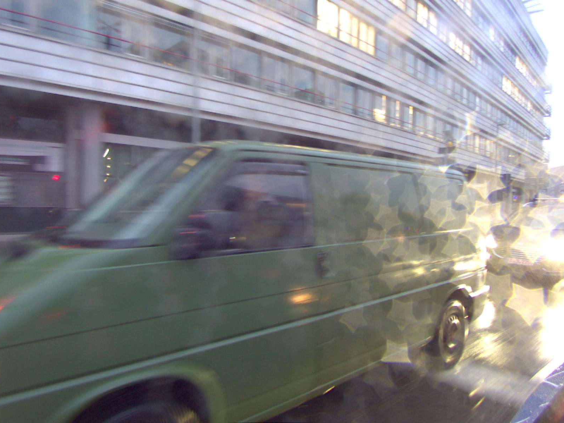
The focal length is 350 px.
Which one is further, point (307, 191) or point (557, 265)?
point (557, 265)

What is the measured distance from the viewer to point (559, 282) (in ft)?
23.8

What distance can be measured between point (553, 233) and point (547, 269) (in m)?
0.75

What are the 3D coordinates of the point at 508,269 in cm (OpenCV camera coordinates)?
(481, 119, 758)

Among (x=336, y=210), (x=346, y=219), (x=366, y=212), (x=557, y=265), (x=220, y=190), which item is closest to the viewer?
(x=220, y=190)

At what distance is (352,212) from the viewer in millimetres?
2443

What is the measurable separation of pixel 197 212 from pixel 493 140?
3681 cm

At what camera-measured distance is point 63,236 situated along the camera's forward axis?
1.87m

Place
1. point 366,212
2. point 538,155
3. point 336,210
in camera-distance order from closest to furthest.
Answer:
1. point 336,210
2. point 366,212
3. point 538,155

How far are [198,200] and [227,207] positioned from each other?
0.15 meters

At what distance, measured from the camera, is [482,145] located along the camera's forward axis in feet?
98.7

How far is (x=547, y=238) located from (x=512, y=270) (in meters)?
0.91

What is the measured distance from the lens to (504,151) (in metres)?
34.3

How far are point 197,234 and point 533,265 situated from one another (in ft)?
23.4

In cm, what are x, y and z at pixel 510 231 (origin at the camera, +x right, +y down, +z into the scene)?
(488, 40, 761)

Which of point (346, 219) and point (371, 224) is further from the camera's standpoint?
point (371, 224)

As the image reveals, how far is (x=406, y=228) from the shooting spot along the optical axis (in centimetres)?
281

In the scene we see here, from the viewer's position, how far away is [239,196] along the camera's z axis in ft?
6.07

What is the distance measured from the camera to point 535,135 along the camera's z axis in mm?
43609

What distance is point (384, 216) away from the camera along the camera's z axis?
8.67 feet

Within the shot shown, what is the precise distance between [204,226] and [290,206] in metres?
1.33

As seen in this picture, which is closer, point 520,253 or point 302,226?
point 302,226

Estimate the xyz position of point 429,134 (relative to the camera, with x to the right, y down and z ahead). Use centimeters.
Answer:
(964, -483, 2305)
